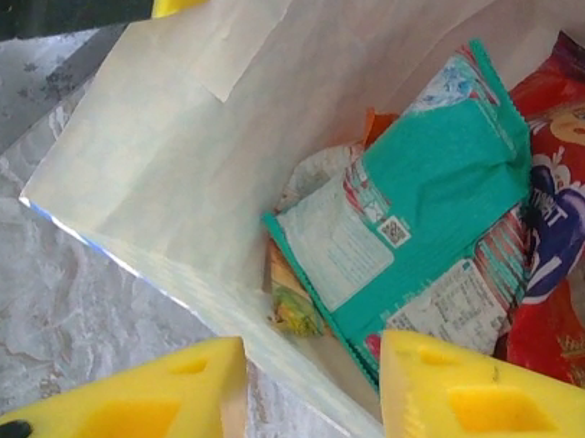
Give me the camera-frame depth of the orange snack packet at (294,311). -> 28.5 cm
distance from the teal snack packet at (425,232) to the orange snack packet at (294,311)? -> 8.5 cm
